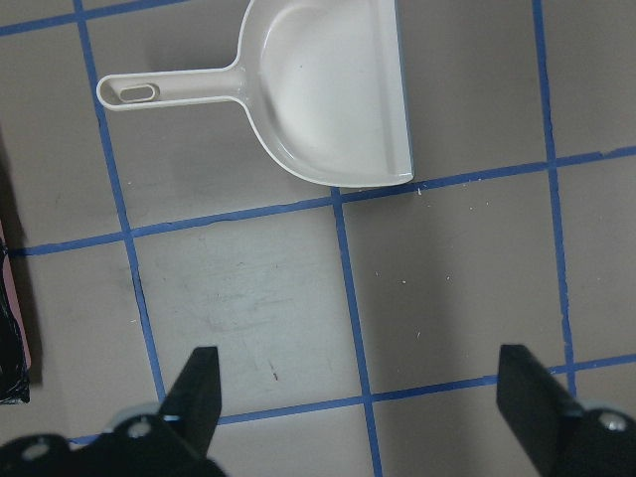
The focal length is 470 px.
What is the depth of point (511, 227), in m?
0.520
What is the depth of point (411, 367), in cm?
54.4
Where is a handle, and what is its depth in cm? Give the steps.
Pixel: (191, 86)
Edge pixels: (96, 94), (244, 82)
Size in pixels = √((244 - 96)² + (94 - 82)²) = 148 px
True size ≈ 13.3 cm
Depth = focal length × true size / size in pixels = 470 × 13.3 / 148 = 42.2 cm
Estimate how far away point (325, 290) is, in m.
0.532
